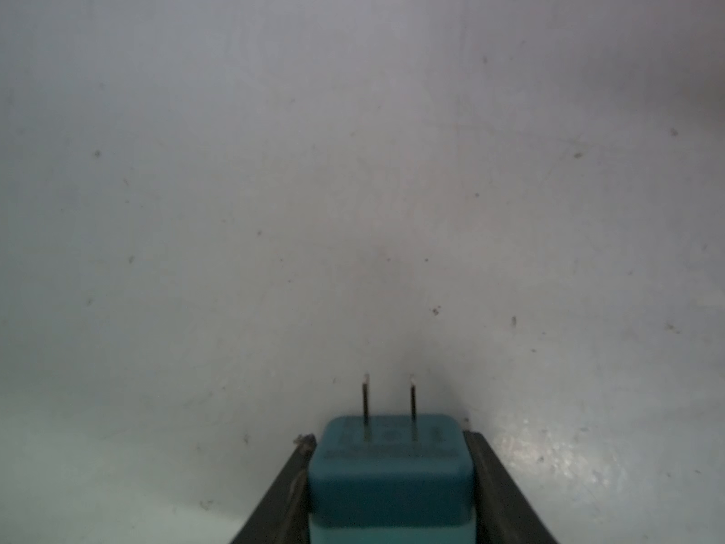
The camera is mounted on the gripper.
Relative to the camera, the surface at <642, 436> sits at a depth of 8.6 cm.
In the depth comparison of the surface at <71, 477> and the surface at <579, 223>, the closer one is the surface at <579, 223>.
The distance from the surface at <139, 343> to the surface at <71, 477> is 4.9 cm.
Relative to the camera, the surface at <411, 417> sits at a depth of 9.3 cm.
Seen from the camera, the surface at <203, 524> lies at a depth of 10.5 cm.
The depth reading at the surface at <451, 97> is 8.8 cm.
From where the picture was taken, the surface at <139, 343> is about 10.3 cm away.
